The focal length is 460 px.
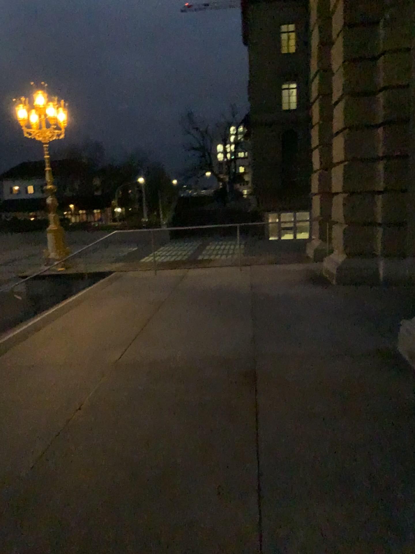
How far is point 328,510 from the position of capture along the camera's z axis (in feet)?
7.40

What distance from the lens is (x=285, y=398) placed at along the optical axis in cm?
348

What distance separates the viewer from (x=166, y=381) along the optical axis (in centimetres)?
392

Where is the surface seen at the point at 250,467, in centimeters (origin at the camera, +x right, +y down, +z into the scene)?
(25, 112, 264)

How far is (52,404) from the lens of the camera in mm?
3576

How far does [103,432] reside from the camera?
3111mm

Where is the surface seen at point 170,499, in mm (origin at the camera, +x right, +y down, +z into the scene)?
(-186, 1189, 2396)

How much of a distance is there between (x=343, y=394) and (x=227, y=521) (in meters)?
1.60

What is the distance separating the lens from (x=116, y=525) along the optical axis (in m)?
2.23

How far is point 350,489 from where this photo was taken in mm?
2406

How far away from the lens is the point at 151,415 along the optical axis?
3.33 metres

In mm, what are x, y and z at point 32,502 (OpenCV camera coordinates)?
(-921, 1221, 2439)

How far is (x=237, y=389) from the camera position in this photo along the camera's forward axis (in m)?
3.69

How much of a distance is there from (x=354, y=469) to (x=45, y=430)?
2033 mm

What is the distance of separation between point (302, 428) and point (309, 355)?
54.1 inches

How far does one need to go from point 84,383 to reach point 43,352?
1087 millimetres
